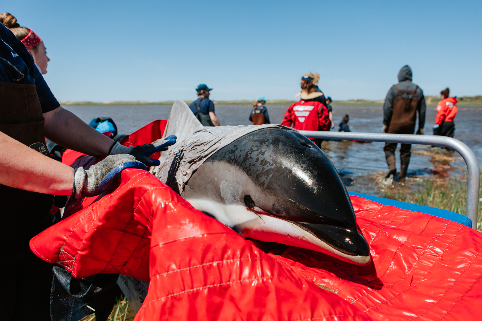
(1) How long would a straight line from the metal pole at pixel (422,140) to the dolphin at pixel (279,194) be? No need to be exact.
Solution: ~0.61 meters
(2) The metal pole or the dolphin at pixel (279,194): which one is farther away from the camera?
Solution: the metal pole
